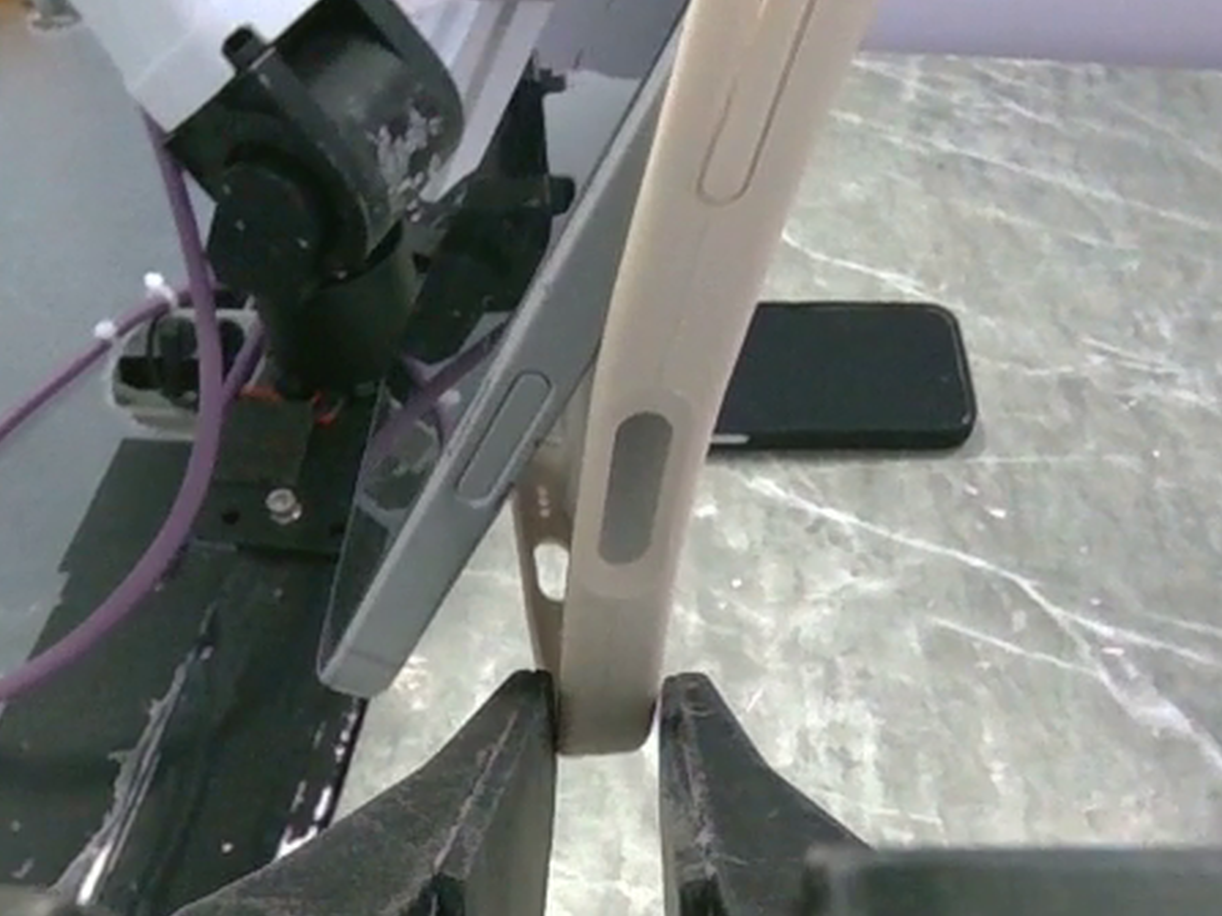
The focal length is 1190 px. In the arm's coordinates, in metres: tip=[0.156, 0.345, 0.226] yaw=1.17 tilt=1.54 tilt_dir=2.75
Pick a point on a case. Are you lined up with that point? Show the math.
Case: pixel (701, 313)
Going straight down, the gripper lands at: (612, 699)
Error right in the image: about 0.010 m
Error up in the image: about 0.001 m
Image right, in the arm's axes = (cos(yaw), sin(yaw)) = (cos(1.17), sin(1.17)) = (0.390, 0.921)
Image up, in the arm's axes = (-sin(yaw), cos(yaw)) = (-0.921, 0.390)
Move = error right * image right + error up * image up = 0.010 * (0.390, 0.921) + 0.001 * (-0.921, 0.390) = (0.003, 0.010) m
Target = tip + move = (0.156, 0.345) + (0.003, 0.010) = (0.159, 0.355) m
Length of the move = sqrt(0.003^2 + 0.010^2) = 0.010 m
Lined up (within 0.02 m)? 0.010 < 0.02, so yes
